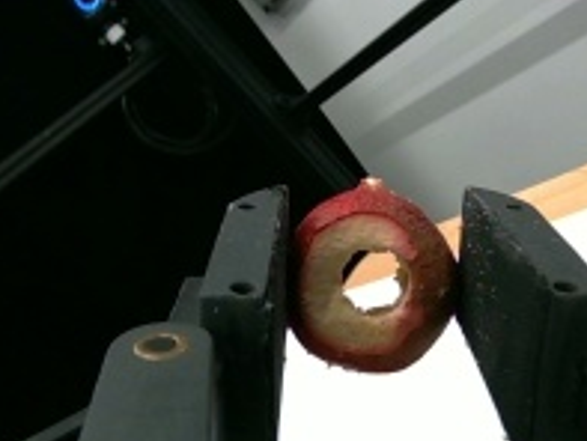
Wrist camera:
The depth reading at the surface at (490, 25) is 139 centimetres.
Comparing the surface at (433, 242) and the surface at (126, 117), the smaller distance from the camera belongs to the surface at (433, 242).
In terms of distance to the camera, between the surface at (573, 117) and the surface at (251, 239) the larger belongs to the surface at (573, 117).
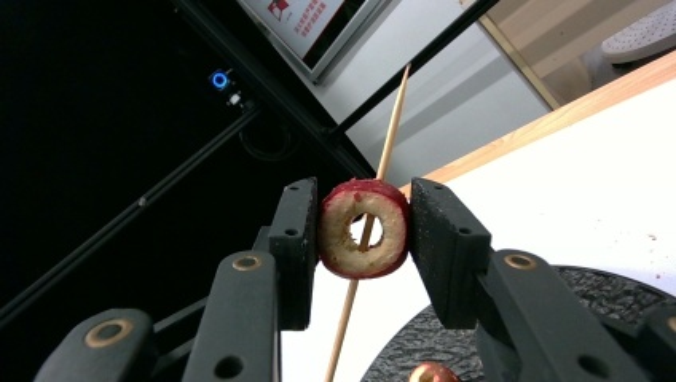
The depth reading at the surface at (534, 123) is 42 centimetres.
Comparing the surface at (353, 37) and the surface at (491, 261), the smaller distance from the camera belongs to the surface at (491, 261).
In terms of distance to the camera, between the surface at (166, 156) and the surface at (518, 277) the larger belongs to the surface at (166, 156).
